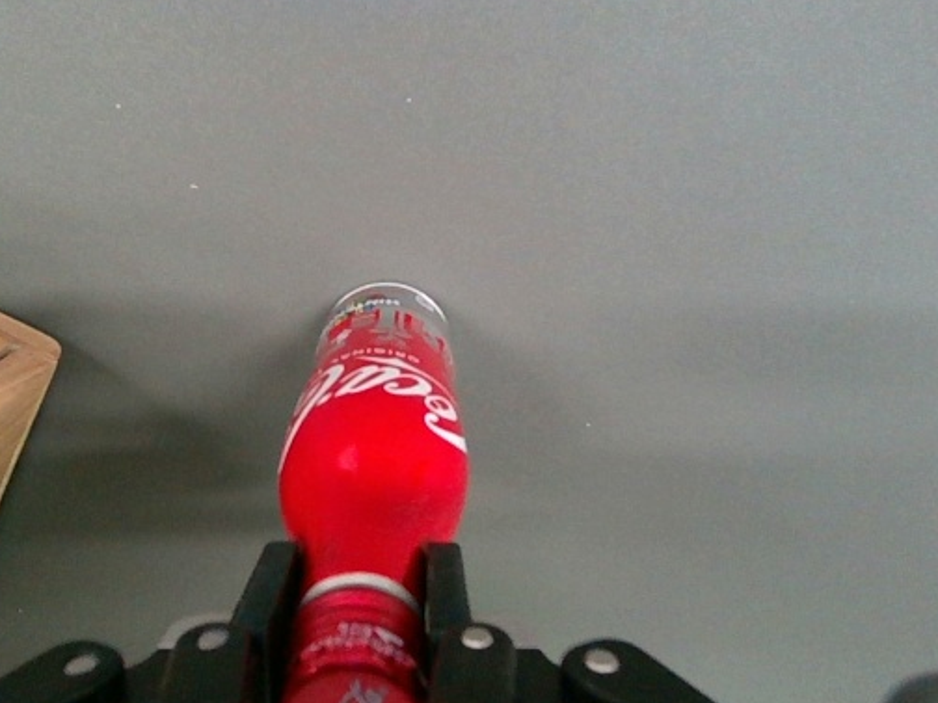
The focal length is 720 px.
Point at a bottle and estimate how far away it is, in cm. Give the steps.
Position in the image: (375, 456)
Endpoints: (287, 526), (456, 526)
Size in pixels = 456 - 287 = 169 px
Physical size ≈ 4.1 cm
Depth = focal length * physical size / size in pixels = 720 * 4.1 / 169 = 17.5 cm
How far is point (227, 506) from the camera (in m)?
0.323
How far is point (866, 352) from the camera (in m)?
0.307
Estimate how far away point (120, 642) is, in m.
0.347
